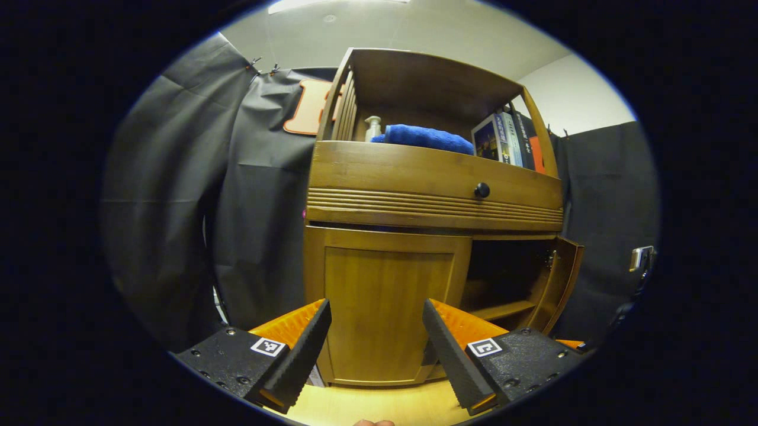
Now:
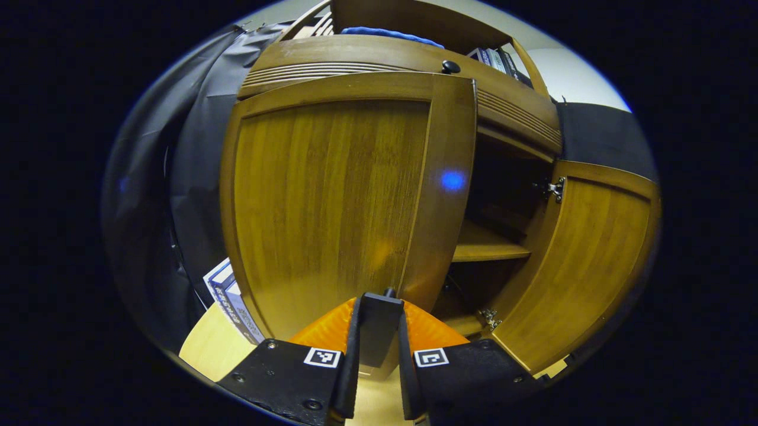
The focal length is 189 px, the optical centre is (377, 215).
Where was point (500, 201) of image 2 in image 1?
[511, 266]
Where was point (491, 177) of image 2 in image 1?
[503, 246]
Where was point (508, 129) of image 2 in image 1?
[519, 231]
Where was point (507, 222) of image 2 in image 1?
[517, 284]
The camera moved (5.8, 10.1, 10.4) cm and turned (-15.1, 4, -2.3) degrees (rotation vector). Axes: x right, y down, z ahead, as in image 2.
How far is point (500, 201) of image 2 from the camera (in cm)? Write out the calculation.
Same point in image 1: (511, 266)
Lens distortion: too large to triangulate
Estimated depth ≈ 39.1 cm
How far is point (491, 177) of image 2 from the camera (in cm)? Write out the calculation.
Same point in image 1: (503, 246)
Lens distortion: too large to triangulate
Estimated depth ≈ 42.4 cm
